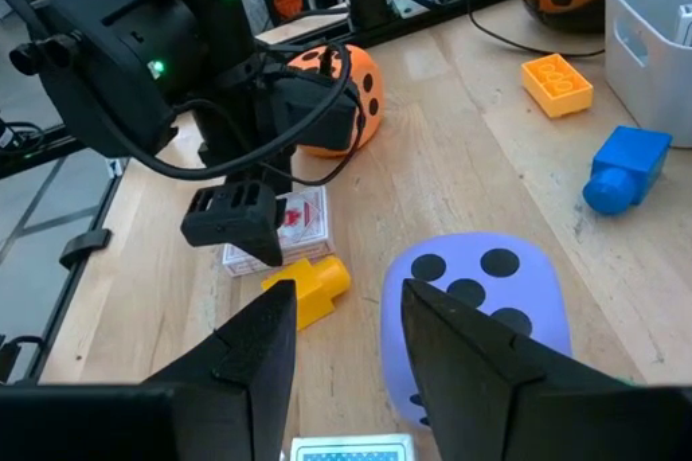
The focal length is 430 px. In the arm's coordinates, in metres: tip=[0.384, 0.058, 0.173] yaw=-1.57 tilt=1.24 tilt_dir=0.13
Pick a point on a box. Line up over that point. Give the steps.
Box: pixel (305, 231)
Going straight down, the gripper lands: below the picture
Gap right in the picture ≈ -0.056 m
Gap up in the picture ≈ 0.164 m
Picture right, in the arm's axes = (cos(yaw), sin(yaw)) = (cos(-1.57), sin(-1.57)) = (0.001, -1.000)
Picture up, in the arm's axes = (-sin(yaw), cos(yaw)) = (1.000, 0.001)
Move = gap right * picture right + gap up * picture up = -0.056 * (0.001, -1.000) + 0.164 * (1.000, 0.001) = (0.164, 0.056) m
New position = tip + move = (0.384, 0.058) + (0.164, 0.056) = (0.548, 0.114) m
Length of the move = sqrt(0.164^2 + 0.056^2) = 0.173 m
Lined up before the move (within 0.02 m)? 0.173 >= 0.02, so no
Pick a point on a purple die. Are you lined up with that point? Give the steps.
Purple die: pixel (489, 268)
Going straight down, the gripper lands: below the picture
Gap right in the picture ≈ 0.047 m
Gap up in the picture ≈ 0.067 m
Picture right, in the arm's axes = (cos(yaw), sin(yaw)) = (cos(-1.57), sin(-1.57)) = (0.001, -1.000)
Picture up, in the arm's axes = (-sin(yaw), cos(yaw)) = (1.000, 0.001)
Move = gap right * picture right + gap up * picture up = 0.047 * (0.001, -1.000) + 0.067 * (1.000, 0.001) = (0.067, -0.047) m
New position = tip + move = (0.384, 0.058) + (0.067, -0.047) = (0.451, 0.011) m
Length of the move = sqrt(0.067^2 + (-0.047)^2) = 0.082 m
Lined up (within 0.02 m)? 0.082 >= 0.02, so no
